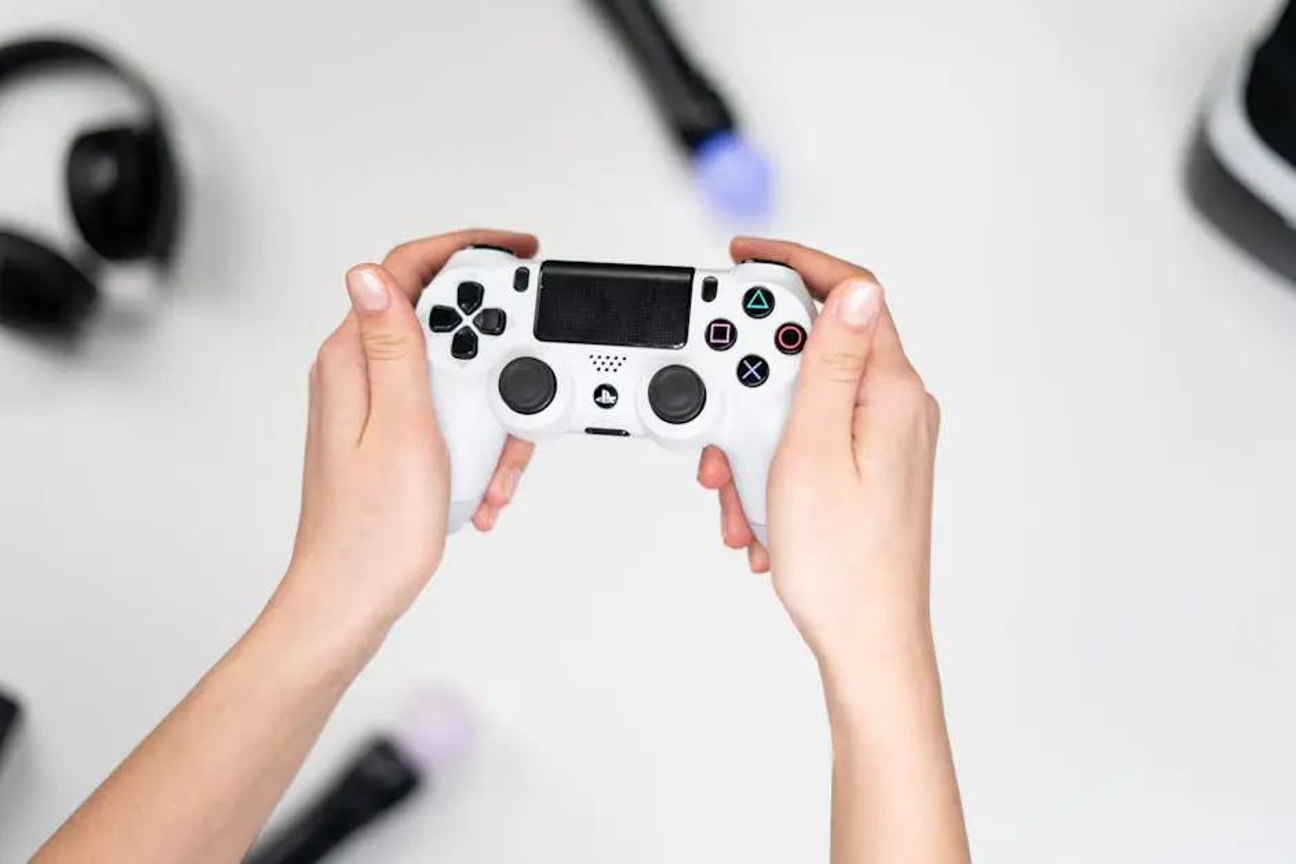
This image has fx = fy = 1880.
> Compute the depth of the headphone ear cup located at (115, 189) in camera coordinates.
A. 621 millimetres
B. 978 millimetres
C. 2423 millimetres
D. 1539 millimetres
B.
> Which of these two is further from the camera: the white game controller located at (611, 358), the blurred purple object located at (734, 175)?
A. the white game controller
B. the blurred purple object
B.
> Between the white game controller located at (611, 358) and the blurred purple object located at (734, 175), what's the distance?
A. 246 millimetres
B. 1152 millimetres
C. 532 millimetres
A.
> Is pixel (291, 307) out past 420 millimetres from the camera?
A. No
B. Yes
B.
